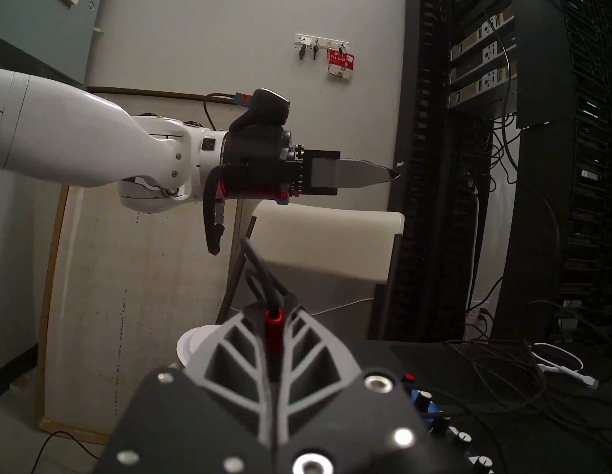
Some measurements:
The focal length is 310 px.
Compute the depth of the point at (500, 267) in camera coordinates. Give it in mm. Its depth is about 1370 mm.
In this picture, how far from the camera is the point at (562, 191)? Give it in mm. The camera is 494 mm from the point at (562, 191).
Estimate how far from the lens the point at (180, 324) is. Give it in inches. Roughly 37.0 in.
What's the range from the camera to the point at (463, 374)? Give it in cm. It's 36.8 cm away.
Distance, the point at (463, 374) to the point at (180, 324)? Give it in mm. Close to 840 mm.
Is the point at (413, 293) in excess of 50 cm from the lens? yes
